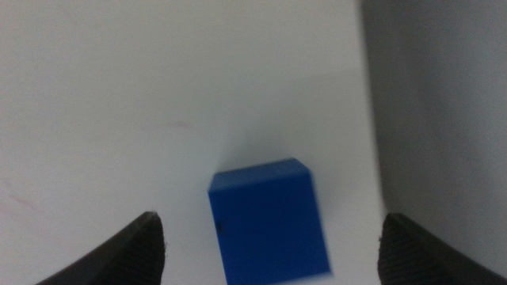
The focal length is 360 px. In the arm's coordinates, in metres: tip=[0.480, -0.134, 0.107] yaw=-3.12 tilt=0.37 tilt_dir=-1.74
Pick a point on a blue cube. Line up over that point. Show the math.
Blue cube: at (263, 201)
Going straight down, the gripper lands at: (259, 216)
Offset right in the image ≈ 0.002 m
Offset up in the image ≈ 0.007 m
Image right, in the arm's axes = (cos(yaw), sin(yaw)) = (cos(-3.12), sin(-3.12)) = (-1.000, -0.022)
Image up, in the arm's axes = (-sin(yaw), cos(yaw)) = (0.022, -1.000)
Move = offset right · image right + offset up · image up = 0.002 · (-1.000, -0.022) + 0.007 · (0.022, -1.000) = (-0.002, -0.007) m
Target = tip + move = (0.480, -0.134) + (-0.002, -0.007) = (0.478, -0.141) m
Distance to move = √((-0.002)² + (-0.007)²) = 0.007 m
Lined up already (within 0.02 m)? 0.007 < 0.02, so yes
